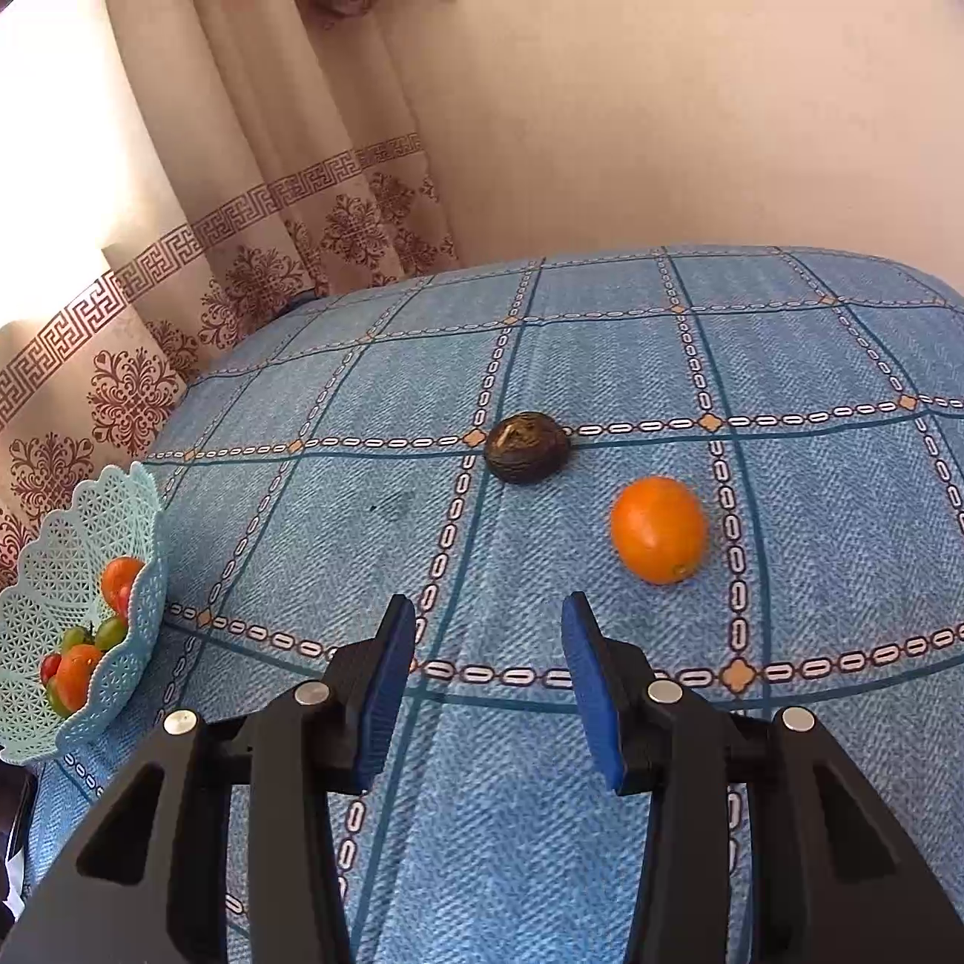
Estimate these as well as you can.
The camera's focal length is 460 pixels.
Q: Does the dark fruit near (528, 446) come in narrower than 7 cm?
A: yes
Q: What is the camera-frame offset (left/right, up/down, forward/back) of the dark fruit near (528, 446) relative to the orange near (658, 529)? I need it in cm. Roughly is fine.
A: 4 to the left, then 3 up, then 6 forward
